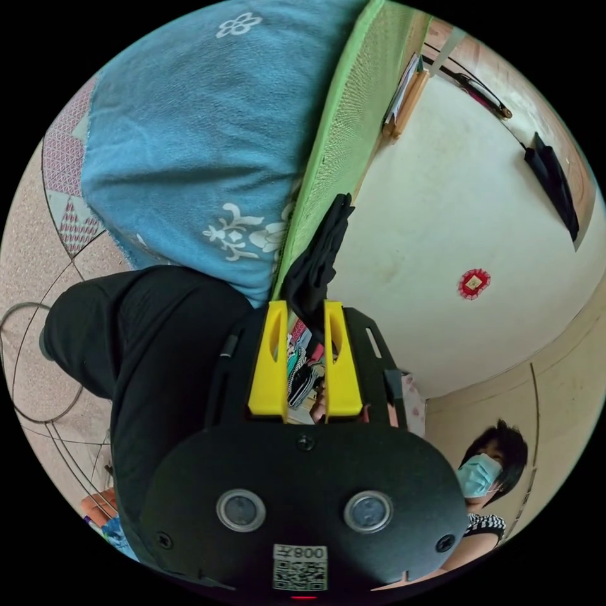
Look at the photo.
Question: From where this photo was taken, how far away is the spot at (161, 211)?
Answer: 11.9 centimeters.

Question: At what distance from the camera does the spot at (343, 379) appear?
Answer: 7.3 centimeters.

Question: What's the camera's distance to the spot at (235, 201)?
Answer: 11.7 centimeters.

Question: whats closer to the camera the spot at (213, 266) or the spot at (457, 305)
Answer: The spot at (213, 266).

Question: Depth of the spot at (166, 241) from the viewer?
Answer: 14.2 centimeters.

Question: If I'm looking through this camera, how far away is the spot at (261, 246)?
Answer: 15.8 centimeters.

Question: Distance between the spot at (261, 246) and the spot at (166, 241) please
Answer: 10.5 centimeters.

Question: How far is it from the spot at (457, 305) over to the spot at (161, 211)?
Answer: 157.2 centimeters.

